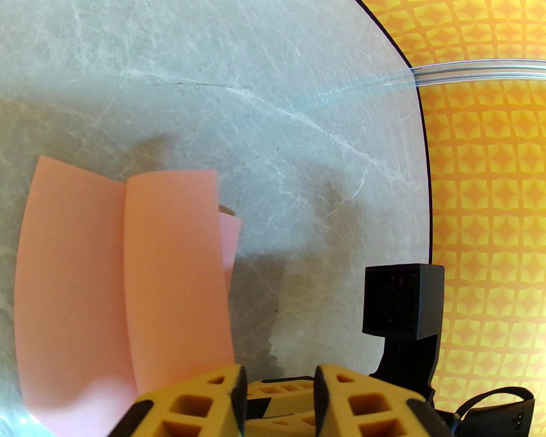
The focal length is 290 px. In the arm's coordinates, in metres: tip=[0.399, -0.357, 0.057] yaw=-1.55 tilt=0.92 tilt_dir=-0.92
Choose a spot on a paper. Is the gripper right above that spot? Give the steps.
Paper: at (74, 360)
Spot straight below the gripper: (230, 351)
Error right in the image ≈ -0.055 m
Error up in the image ≈ -0.005 m
Image right, in the arm's axes = (cos(yaw), sin(yaw)) = (cos(-1.55), sin(-1.55)) = (0.021, -1.000)
Image up, in the arm's axes = (-sin(yaw), cos(yaw)) = (1.000, 0.021)
Move = error right · image right + error up · image up = -0.055 · (0.021, -1.000) + (-0.005) · (1.000, 0.021) = (-0.006, 0.055) m
New position = tip + move = (0.399, -0.357) + (-0.006, 0.055) = (0.393, -0.302) m
Length of the move = √((-0.006)² + 0.055²) = 0.055 m
Lined up (within 0.02 m)? 0.055 ≥ 0.02, so no
